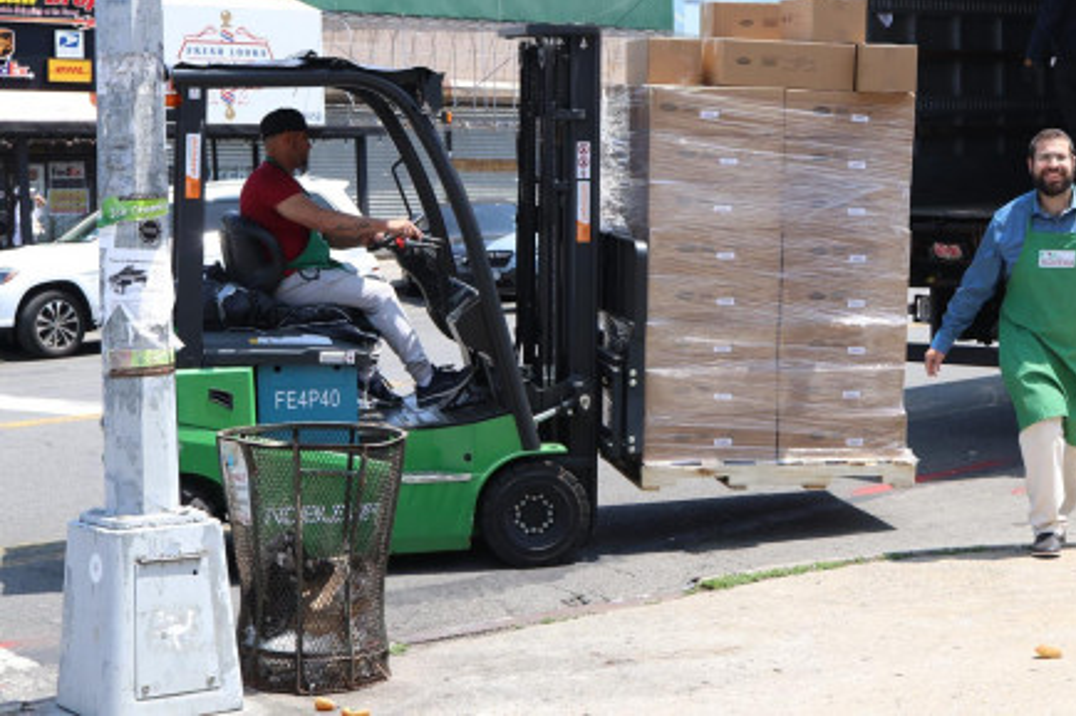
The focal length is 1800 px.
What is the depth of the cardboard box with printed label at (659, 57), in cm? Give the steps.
Edge pixels: (626, 60), (702, 60)
Actual size ≈ 35.4 cm
Size in pixels = 702 − 626 = 76 px
Depth = focal length × actual size / size in pixels = 1800 × 35.4 / 76 = 838.4 cm
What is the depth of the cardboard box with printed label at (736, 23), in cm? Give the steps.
Edge pixels: (700, 20), (781, 21)
Actual size ≈ 38.9 cm
Size in pixels = √((781 − 700)² + (21 − 20)²) = 81 px
Depth = focal length × actual size / size in pixels = 1800 × 38.9 / 81 = 864.4 cm
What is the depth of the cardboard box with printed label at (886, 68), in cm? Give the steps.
Edge pixels: (856, 67), (918, 67)
Actual size ≈ 29.1 cm
Size in pixels = 918 − 856 = 62 px
Depth = focal length × actual size / size in pixels = 1800 × 29.1 / 62 = 844.8 cm
